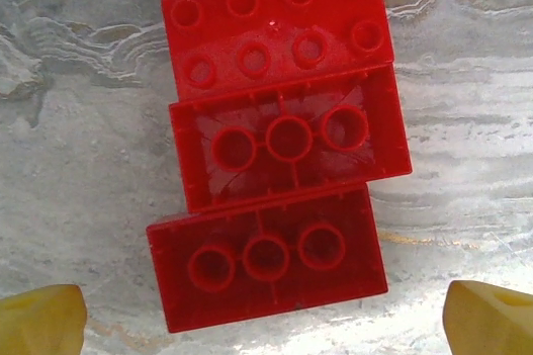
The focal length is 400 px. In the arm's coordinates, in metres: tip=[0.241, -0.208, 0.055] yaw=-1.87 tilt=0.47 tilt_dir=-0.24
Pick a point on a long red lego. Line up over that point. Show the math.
Long red lego: pixel (302, 252)
Where the gripper would land: (264, 280)
Error right in the picture ~ 0.011 m
Error up in the picture ~ 0.009 m
Picture right, in the arm's axes = (cos(yaw), sin(yaw)) = (cos(-1.87), sin(-1.87)) = (-0.295, -0.956)
Picture up, in the arm's axes = (-sin(yaw), cos(yaw)) = (0.956, -0.295)
Move = error right * picture right + error up * picture up = 0.011 * (-0.295, -0.956) + 0.009 * (0.956, -0.295) = (0.005, -0.013) m
Target = tip + move = (0.241, -0.208) + (0.005, -0.013) = (0.246, -0.221) m
Length of the move = sqrt(0.005**2 + (-0.013)**2) = 0.014 m
Lined up already (within 0.02 m)? 0.014 < 0.02, so yes
